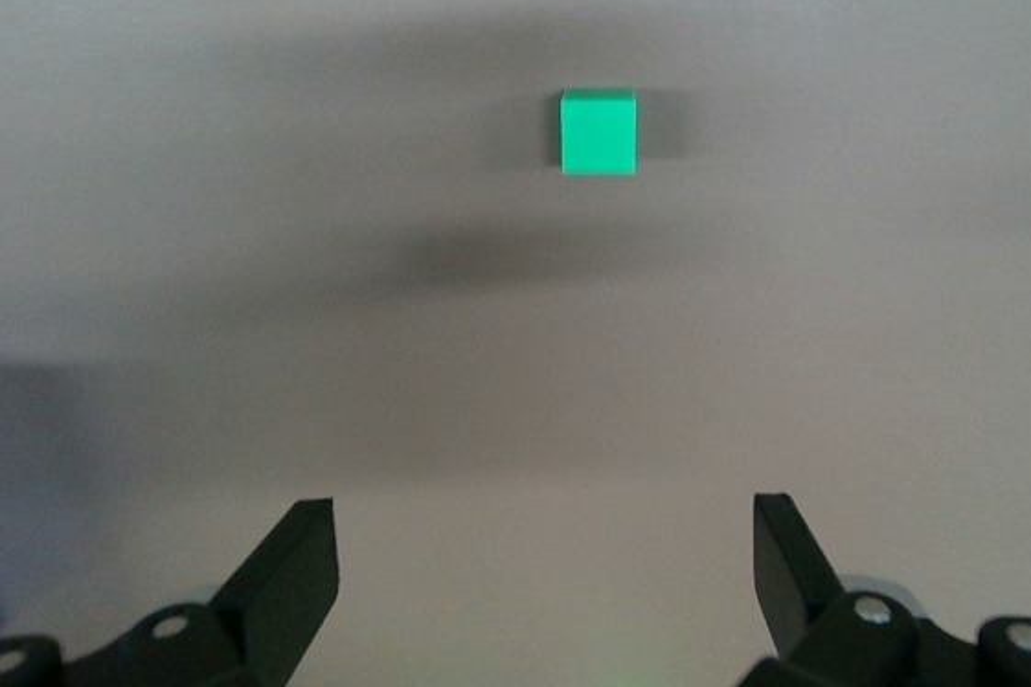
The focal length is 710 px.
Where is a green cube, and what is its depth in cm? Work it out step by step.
Position in the image: (598, 131)
Edge pixels: (598, 90), (598, 175)
Size in pixels = 175 - 90 = 85 px
Real size ≈ 4.0 cm
Depth = focal length · real size / size in pixels = 710 · 4.0 / 85 = 33.4 cm
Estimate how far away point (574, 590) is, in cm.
48.2
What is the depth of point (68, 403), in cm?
43.9
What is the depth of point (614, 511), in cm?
45.6
